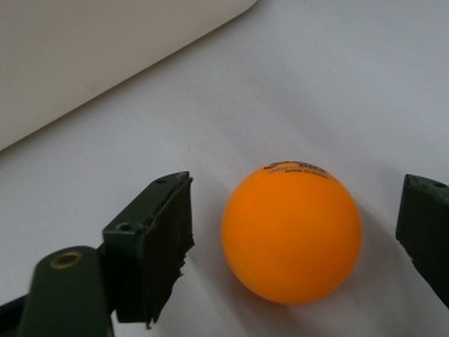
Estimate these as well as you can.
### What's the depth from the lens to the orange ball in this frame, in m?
The estimated depth of the orange ball from the camera is 0.076m.

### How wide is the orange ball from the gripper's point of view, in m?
The true width of the orange ball is 0.039m.

